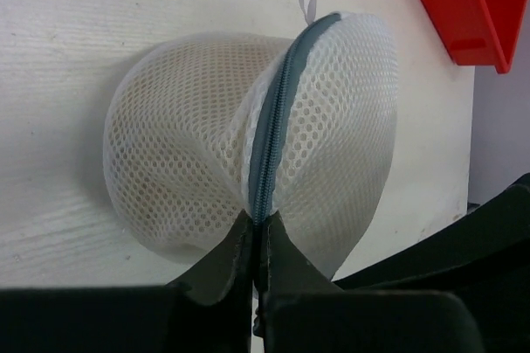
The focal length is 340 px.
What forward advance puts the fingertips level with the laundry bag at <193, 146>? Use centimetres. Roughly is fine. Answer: Approx. 2 cm.
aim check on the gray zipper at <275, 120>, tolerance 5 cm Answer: Yes.
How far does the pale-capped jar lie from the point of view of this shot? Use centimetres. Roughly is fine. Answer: No pale-capped jar in view, so I can't say.
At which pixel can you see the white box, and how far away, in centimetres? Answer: I can't spot any white box.
